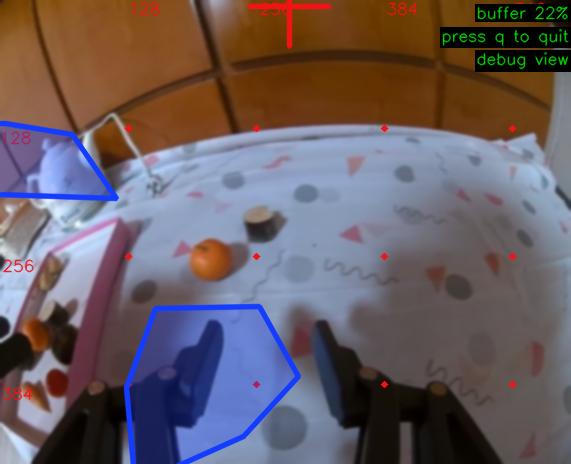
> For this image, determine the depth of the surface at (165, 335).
18.0 centimetres
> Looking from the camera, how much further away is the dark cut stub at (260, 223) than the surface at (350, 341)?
7.7 centimetres
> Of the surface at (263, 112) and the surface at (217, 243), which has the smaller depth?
the surface at (217, 243)
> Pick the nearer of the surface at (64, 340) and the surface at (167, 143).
the surface at (64, 340)
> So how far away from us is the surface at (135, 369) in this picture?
15.4 centimetres
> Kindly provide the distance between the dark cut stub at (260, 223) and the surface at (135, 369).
18.1 centimetres
